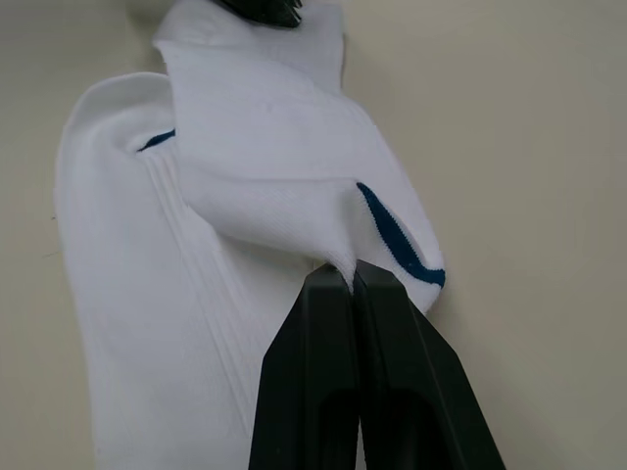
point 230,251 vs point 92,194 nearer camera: Point 230,251
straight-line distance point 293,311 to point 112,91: 14.5 cm
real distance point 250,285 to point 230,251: 1.4 cm
